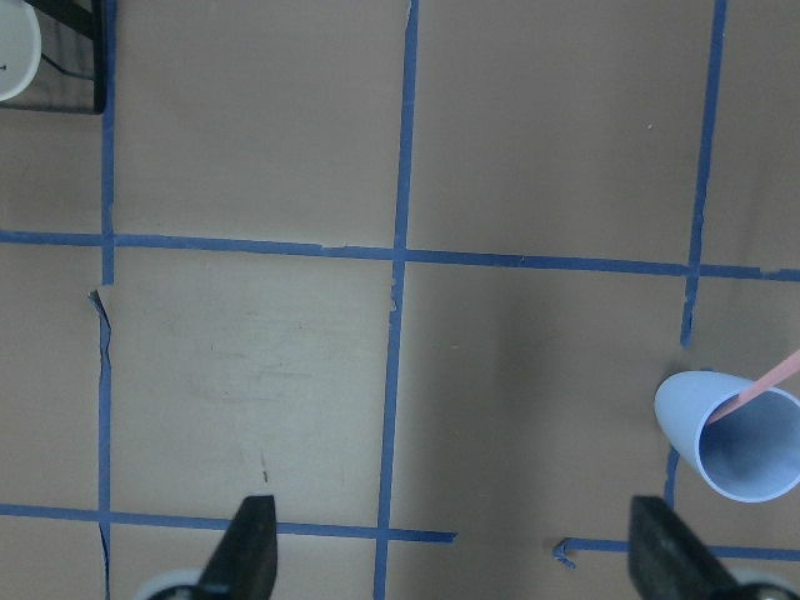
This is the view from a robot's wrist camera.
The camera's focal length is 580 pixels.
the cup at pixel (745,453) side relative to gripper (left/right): Right.
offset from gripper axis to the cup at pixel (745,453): Right 244 mm, down 88 mm.
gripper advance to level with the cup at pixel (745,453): 271 mm.
